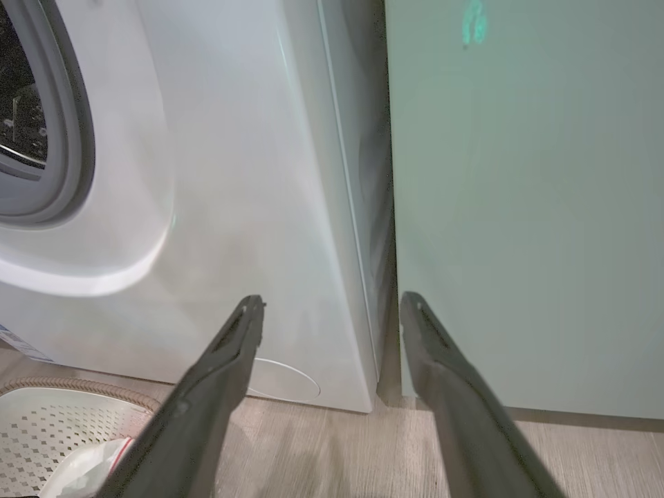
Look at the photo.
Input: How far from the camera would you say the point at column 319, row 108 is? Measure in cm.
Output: 16.6cm
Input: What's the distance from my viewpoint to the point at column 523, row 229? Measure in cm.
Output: 18.8cm
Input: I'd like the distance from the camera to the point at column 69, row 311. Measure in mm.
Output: 378mm
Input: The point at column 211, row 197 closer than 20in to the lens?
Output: yes
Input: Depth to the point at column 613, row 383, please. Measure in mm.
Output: 276mm
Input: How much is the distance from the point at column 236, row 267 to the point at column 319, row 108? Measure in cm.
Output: 13.9cm
